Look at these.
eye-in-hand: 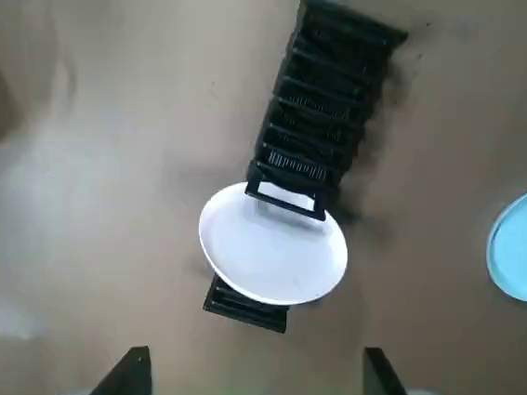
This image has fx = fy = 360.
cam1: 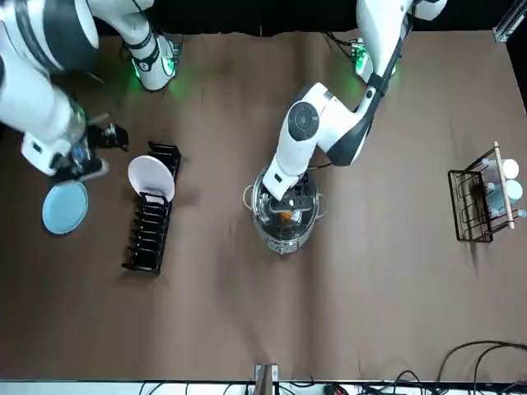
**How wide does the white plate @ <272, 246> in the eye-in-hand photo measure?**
About 18.1 centimetres

